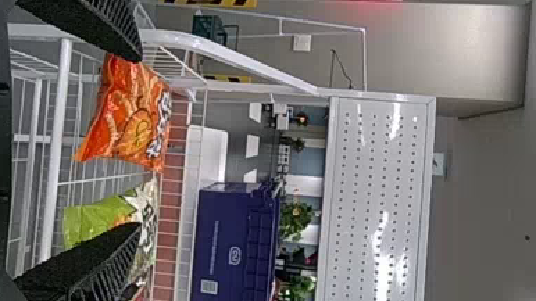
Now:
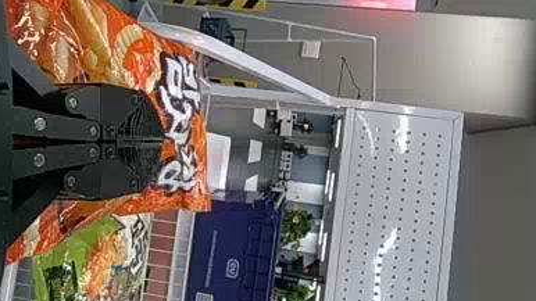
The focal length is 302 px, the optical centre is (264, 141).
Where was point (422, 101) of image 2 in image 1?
[411, 89]
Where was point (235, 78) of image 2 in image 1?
[229, 74]
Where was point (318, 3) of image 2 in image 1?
out of view
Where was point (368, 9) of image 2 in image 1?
[357, 1]
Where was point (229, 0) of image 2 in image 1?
out of view
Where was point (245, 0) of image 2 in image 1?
out of view
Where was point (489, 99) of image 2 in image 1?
[477, 84]
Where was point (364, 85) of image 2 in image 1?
[355, 76]
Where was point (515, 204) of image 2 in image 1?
[505, 185]
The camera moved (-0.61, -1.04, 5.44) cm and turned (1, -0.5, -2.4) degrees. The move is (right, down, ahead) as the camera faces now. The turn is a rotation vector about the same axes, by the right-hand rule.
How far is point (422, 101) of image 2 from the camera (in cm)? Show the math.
In image 1: (411, 89)
Lens distortion: small
Without the rotation = (411, 89) rotated by (-1, 0.5, 2.4) degrees = (416, 100)
Shift in x = 416 - 422 = -6 px, too small to triangulate
Depth ≈ 206.5 cm
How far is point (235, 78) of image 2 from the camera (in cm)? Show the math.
In image 1: (229, 74)
Lens distortion: small
Without the rotation = (229, 74) rotated by (-1, 0.5, 2.4) degrees = (235, 78)
Shift in x = 235 - 235 = 0 px, too small to triangulate
Depth ≈ 222.2 cm
